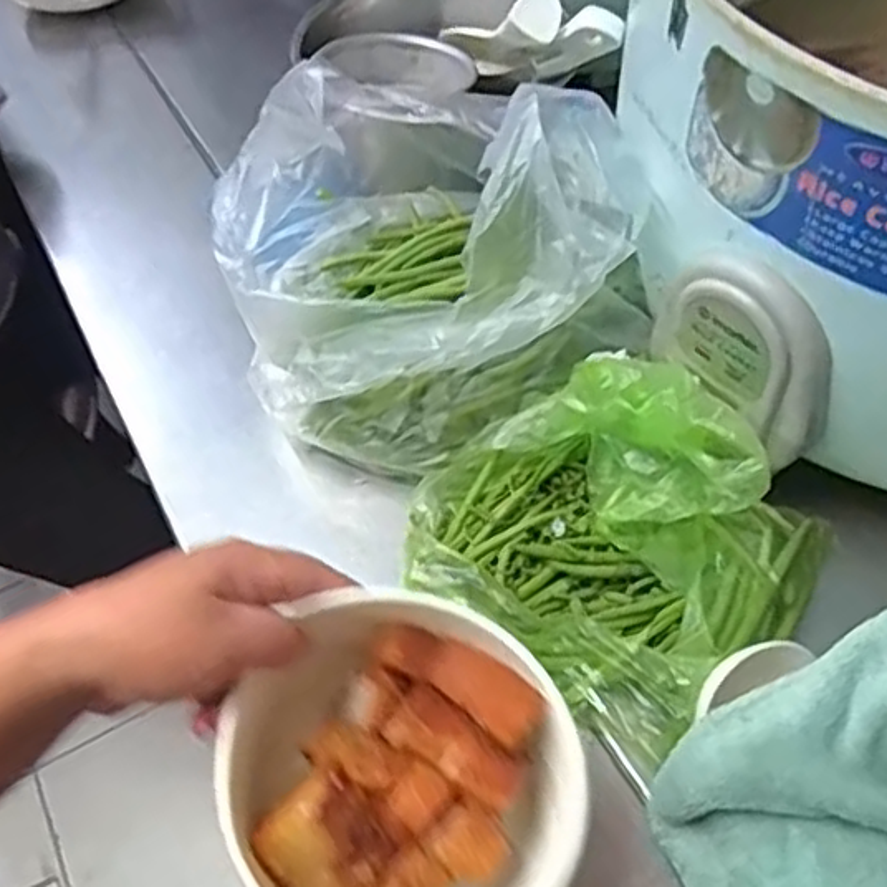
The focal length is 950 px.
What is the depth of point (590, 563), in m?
0.44
